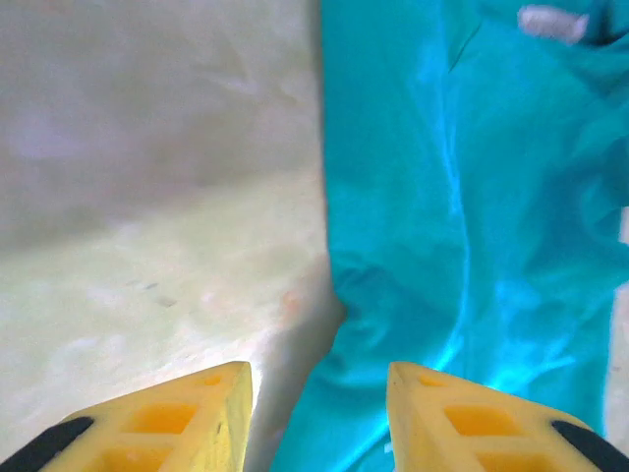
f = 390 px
Operator: For a straight-on approach to the teal cloth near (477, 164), what lateral and vertical repositioning does the gripper need first?
Robot: Relative to where the gripper currently aims, the teal cloth lies 6.9 cm right and 1.7 cm up.
Operator: Would the hand remain short of the teal cloth following a 5 cm forward move along its axis? Answer yes or no.
Robot: yes
